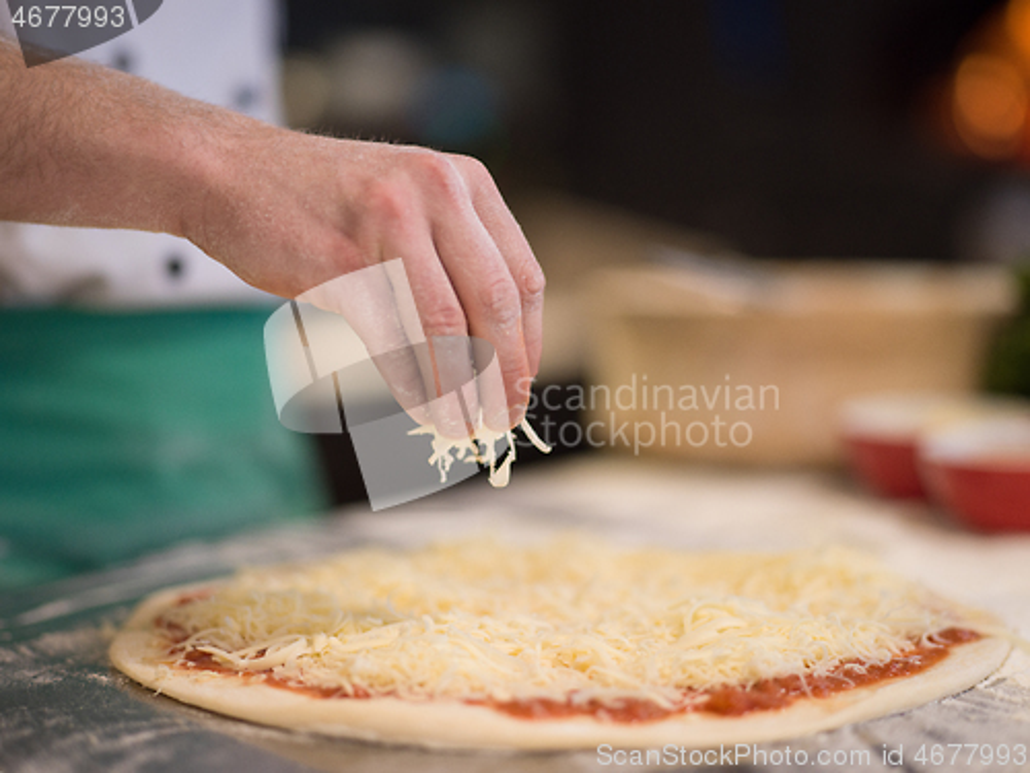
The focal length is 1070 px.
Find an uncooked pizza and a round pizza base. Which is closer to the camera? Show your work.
Uncooked pizza: at (557, 646), depth ≈ 39.8 cm
Round pizza base: at (524, 734), depth ≈ 34.5 cm
Compare the depths: 34.5 < 39.8
Answer: round pizza base
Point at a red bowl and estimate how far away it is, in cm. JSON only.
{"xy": [890, 440], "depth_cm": 64.2}
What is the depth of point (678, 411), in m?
0.75
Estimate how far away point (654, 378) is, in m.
0.75
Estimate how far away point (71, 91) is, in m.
0.37
